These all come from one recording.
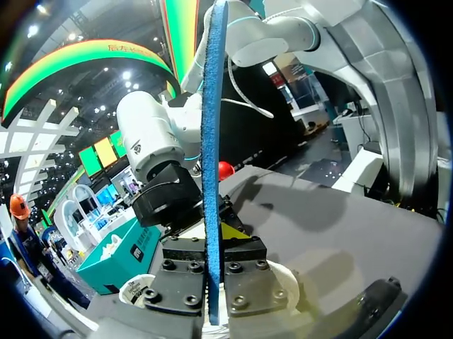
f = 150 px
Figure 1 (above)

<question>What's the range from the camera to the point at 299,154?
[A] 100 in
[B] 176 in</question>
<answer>[A]</answer>
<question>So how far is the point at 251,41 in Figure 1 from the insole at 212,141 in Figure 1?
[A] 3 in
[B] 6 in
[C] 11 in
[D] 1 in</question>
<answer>[C]</answer>
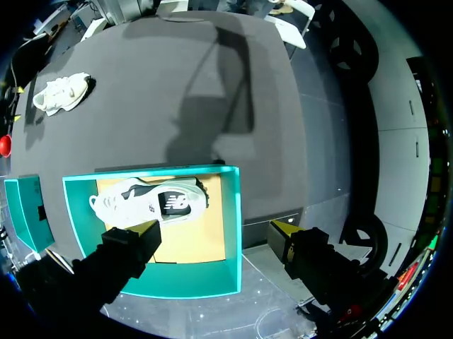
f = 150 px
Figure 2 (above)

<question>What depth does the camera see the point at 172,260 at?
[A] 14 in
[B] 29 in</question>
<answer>[A]</answer>
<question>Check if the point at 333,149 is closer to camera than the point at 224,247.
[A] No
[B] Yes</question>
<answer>[A]</answer>
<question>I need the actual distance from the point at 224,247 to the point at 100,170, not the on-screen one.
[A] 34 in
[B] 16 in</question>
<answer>[B]</answer>
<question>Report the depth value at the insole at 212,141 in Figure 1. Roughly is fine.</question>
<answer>3 in.</answer>
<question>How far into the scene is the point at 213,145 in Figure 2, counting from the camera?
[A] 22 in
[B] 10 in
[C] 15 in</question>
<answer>[C]</answer>
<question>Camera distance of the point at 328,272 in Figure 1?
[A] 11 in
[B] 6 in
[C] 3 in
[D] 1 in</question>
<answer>[B]</answer>
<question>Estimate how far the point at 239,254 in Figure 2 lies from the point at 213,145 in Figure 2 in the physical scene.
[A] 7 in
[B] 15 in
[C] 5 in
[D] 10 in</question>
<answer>[D]</answer>
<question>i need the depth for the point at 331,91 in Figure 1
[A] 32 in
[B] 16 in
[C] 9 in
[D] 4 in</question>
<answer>[A]</answer>
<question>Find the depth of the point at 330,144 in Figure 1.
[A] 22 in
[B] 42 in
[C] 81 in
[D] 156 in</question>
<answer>[C]</answer>
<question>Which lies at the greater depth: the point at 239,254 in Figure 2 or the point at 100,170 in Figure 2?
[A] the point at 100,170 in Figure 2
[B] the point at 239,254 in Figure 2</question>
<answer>[A]</answer>
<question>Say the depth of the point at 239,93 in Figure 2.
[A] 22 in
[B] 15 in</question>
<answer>[B]</answer>
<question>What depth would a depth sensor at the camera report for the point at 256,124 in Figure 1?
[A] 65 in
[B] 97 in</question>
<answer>[B]</answer>
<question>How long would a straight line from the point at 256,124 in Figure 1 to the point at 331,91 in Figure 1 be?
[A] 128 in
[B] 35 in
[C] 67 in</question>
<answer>[C]</answer>
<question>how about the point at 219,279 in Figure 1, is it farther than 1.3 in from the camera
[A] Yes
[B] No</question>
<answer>[A]</answer>
